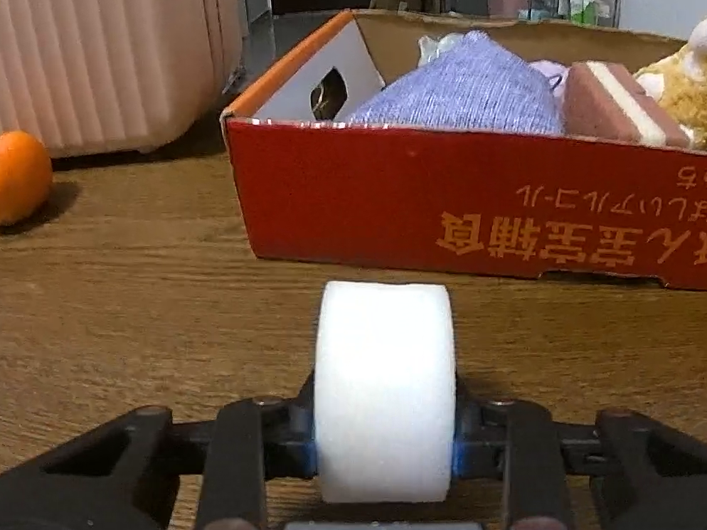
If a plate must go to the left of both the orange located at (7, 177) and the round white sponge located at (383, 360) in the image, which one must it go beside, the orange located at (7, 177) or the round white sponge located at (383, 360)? The orange
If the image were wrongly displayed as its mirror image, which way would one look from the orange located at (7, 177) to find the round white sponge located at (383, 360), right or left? Left
